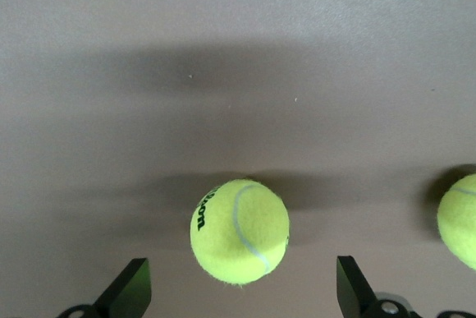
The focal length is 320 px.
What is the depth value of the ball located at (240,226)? About 7 in from the camera.
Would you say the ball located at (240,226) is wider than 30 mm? yep
